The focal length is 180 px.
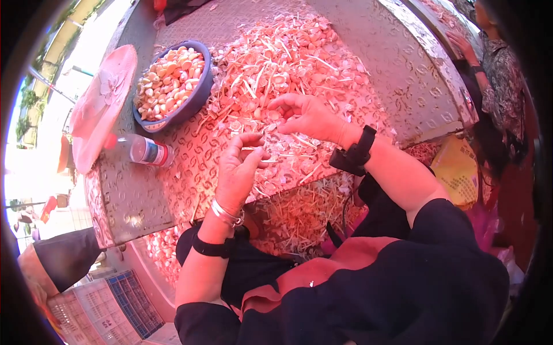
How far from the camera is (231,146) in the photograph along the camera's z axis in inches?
10.27

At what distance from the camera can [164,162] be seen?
0.41 m

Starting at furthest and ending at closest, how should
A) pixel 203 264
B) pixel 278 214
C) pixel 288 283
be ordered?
pixel 278 214, pixel 288 283, pixel 203 264

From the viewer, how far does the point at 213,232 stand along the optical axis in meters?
0.24

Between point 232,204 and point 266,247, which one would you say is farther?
point 266,247

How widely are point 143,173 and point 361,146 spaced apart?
0.51m

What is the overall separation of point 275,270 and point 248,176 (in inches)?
11.60

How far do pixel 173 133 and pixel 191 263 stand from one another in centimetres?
39.1

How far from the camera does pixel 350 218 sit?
0.69m

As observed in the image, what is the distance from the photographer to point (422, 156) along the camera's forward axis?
650 millimetres

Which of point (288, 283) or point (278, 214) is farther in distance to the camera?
point (278, 214)

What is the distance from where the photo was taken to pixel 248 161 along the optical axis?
10.28 inches

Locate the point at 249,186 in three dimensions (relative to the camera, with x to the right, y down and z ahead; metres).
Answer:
(-0.036, 0.010, 0.248)

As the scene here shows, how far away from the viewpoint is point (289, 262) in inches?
17.26

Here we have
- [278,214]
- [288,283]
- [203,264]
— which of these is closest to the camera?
[203,264]

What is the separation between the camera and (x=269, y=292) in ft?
0.94

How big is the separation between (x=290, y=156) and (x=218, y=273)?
0.924 feet

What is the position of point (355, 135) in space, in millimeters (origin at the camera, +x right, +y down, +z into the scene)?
(122, -66, 246)

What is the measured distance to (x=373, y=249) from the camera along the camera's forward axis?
9.23 inches

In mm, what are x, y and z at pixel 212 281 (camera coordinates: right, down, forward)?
(-100, 164, 238)

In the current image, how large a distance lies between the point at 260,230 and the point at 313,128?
58.8 centimetres

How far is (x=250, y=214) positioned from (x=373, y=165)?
59.2 cm

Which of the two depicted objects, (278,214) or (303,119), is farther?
(278,214)
